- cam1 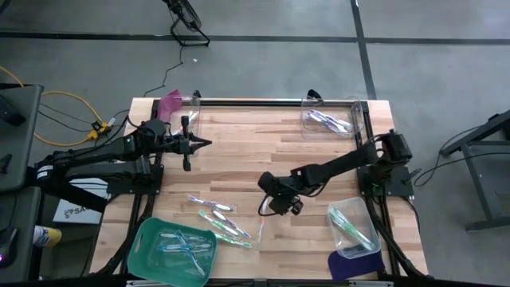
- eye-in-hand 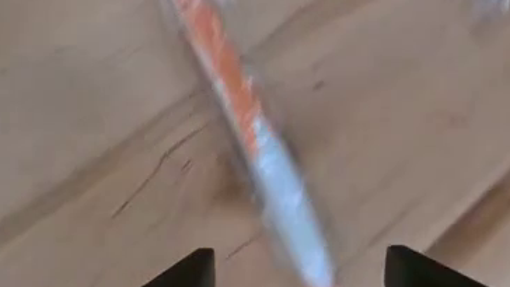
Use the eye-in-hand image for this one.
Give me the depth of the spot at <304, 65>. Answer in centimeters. Approximately 15.9 centimetres.
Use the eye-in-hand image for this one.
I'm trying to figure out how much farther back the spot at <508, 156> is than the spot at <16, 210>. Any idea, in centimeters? Approximately 6.2 centimetres.
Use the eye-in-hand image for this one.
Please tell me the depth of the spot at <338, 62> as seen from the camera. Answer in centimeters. Approximately 16.3 centimetres.
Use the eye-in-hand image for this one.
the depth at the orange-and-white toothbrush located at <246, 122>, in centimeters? Approximately 14.9 centimetres.
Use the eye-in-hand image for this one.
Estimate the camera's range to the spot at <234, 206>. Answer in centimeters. Approximately 14.4 centimetres.
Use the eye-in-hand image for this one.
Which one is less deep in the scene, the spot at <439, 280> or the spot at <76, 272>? The spot at <439, 280>.
